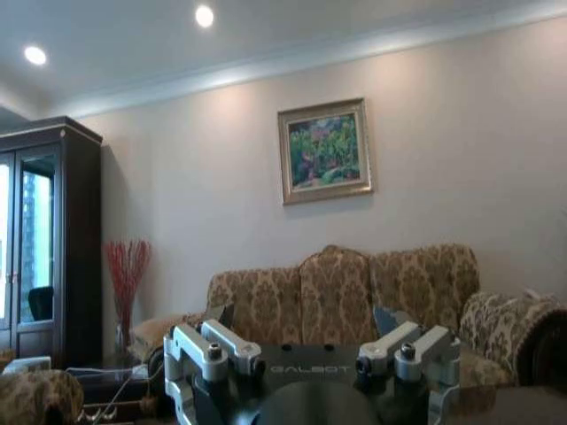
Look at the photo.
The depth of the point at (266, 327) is 2.09 m.
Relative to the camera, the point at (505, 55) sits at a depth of 2.44 m.
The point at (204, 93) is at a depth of 2.77 m.
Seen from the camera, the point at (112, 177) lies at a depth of 2.79 m.
